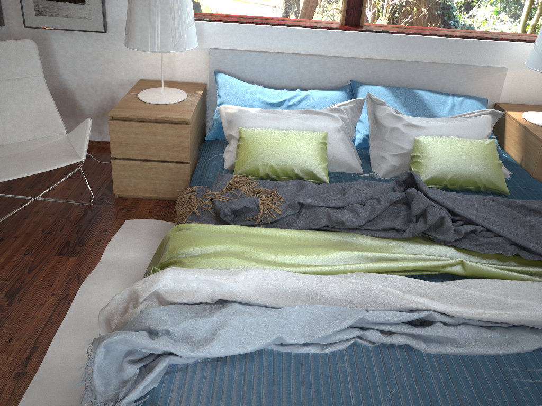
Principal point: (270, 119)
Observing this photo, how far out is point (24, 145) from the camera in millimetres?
2525

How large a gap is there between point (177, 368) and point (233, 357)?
0.52ft

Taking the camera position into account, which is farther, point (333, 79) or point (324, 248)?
point (333, 79)

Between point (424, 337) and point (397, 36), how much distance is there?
189 centimetres

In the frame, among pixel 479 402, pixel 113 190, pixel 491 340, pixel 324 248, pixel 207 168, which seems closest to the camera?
pixel 479 402

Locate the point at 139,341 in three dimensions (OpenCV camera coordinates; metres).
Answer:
(-0.35, 0.59, 1.23)

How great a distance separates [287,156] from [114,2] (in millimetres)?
1474

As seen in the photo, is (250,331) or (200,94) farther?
(200,94)

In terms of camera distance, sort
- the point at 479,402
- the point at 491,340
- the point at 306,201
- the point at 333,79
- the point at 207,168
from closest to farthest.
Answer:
1. the point at 479,402
2. the point at 491,340
3. the point at 306,201
4. the point at 207,168
5. the point at 333,79

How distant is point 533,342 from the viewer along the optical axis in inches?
55.6

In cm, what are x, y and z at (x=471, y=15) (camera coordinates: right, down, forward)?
(128, -66, 294)

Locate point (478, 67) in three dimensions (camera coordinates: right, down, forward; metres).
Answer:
(1.30, -0.32, 2.89)

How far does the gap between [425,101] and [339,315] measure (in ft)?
5.57

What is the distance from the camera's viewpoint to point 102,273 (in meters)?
2.01

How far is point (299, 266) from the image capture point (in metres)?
1.58

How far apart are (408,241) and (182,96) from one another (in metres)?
1.51

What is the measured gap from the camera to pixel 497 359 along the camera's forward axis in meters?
1.38

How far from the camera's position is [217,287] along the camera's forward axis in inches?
58.1

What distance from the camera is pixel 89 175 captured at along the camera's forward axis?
2806 millimetres

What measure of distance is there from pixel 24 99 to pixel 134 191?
0.80 metres

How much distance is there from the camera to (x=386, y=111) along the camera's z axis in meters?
2.53

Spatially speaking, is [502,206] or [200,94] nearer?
[502,206]

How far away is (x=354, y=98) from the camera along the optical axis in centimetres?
285
